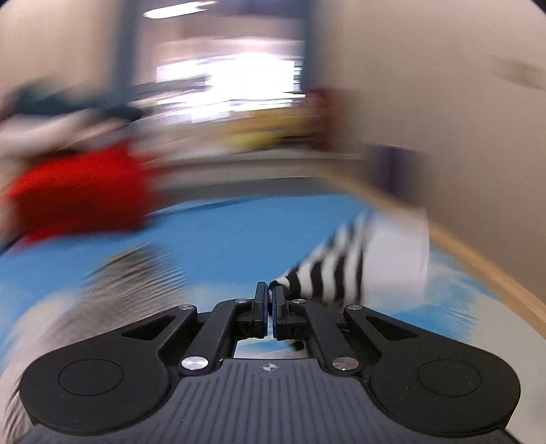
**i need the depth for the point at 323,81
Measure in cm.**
Its depth is about 151.6 centimeters.

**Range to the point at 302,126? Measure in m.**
Around 1.296 meters.

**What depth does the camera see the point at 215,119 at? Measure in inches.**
It's 68.5 inches away.

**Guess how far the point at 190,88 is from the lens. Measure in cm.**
172.7 centimeters from the camera.

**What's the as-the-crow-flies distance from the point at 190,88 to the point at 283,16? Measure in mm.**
Roughly 1041 millimeters in a straight line.

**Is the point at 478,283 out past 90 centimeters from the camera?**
no

